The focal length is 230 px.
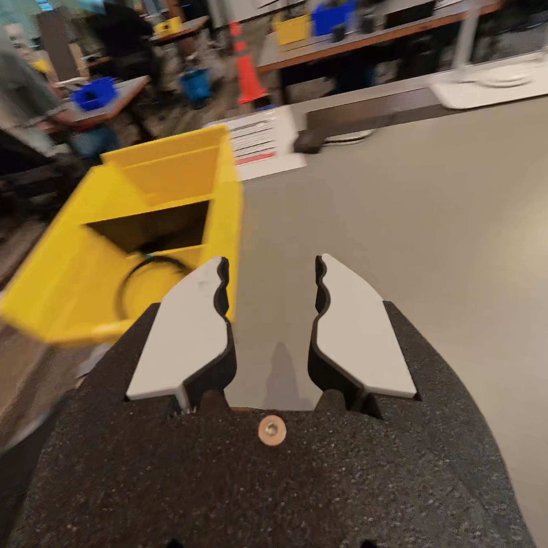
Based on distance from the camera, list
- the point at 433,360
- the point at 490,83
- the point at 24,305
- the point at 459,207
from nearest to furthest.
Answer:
the point at 433,360, the point at 24,305, the point at 459,207, the point at 490,83

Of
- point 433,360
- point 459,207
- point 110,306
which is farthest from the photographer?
point 110,306

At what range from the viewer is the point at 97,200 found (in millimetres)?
342

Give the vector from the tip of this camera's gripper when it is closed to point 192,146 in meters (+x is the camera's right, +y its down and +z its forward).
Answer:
(-0.127, -0.190, 0.217)

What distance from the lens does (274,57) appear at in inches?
54.24

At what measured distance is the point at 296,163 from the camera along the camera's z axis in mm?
430

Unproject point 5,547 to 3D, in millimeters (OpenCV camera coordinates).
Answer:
(-181, 184, 155)

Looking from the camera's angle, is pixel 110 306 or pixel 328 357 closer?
pixel 328 357

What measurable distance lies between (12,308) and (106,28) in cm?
399.8

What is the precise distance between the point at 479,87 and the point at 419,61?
1.560m

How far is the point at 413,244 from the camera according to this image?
0.919 feet

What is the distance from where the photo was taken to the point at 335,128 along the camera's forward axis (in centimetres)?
46.7

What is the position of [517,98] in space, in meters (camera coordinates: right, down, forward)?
(0.412, -0.296, 0.389)

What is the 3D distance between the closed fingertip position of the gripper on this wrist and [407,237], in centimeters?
22.3

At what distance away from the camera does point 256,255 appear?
325 millimetres

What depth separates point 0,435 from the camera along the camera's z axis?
46.05 inches

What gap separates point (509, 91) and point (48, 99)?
2.038 meters

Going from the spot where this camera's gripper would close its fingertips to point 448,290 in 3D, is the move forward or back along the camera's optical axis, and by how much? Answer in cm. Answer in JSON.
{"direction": "forward", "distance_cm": 9.6}

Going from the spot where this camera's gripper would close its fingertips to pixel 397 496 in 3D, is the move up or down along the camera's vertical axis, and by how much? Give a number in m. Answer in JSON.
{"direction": "down", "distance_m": 0.050}

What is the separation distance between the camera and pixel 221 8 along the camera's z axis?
4.232 metres

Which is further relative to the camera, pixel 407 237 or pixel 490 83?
pixel 490 83

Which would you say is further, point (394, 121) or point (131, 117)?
point (131, 117)

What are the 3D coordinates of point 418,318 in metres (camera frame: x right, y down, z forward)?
(0.145, 0.045, 0.231)

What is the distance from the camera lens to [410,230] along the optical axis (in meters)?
0.292

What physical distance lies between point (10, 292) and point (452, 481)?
34.9 centimetres

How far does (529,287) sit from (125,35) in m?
4.180

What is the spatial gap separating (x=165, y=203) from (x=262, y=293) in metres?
0.298
